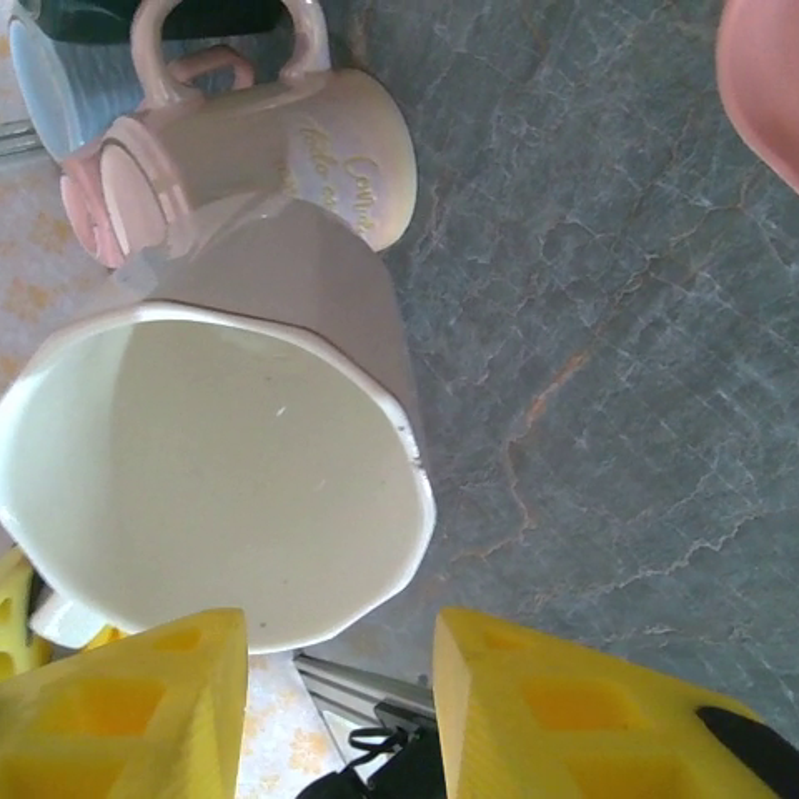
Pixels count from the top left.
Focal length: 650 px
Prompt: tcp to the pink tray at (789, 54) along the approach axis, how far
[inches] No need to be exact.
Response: Roughly 4 inches.

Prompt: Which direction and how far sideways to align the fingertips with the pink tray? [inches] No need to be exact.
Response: Close to 4 inches right.

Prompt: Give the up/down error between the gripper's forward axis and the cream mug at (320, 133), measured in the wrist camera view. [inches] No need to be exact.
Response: Target offset 2 inches up.

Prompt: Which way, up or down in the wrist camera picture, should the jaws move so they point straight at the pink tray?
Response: The answer is up.

